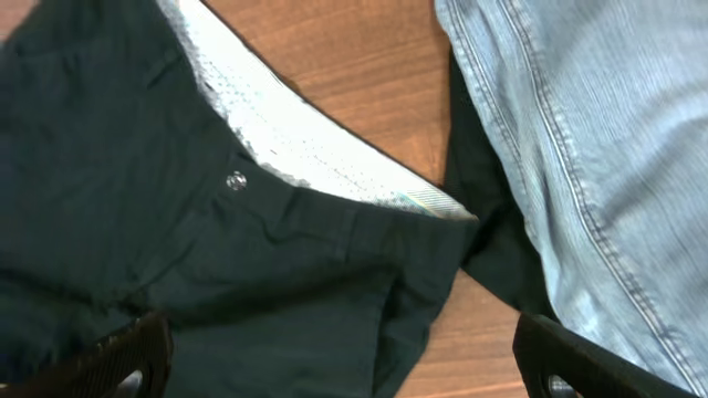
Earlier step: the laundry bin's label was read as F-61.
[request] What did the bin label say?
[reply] The laundry bin's label said F-61.
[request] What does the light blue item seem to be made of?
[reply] Denim fabric
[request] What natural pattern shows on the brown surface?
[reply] Grain
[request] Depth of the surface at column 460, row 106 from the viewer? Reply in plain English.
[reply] The range from the camera to the surface at column 460, row 106 is 11.2 inches.
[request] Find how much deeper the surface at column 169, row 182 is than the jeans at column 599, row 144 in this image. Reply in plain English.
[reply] Behind the jeans at column 599, row 144, at a greater camera distance, sits the surface at column 169, row 182, by 4.0 inches.
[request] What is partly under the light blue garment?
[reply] Some black fabric
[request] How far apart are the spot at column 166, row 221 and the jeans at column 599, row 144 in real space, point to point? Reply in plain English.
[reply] Going straight from the spot at column 166, row 221 to the jeans at column 599, row 144 covers 14.0 inches.
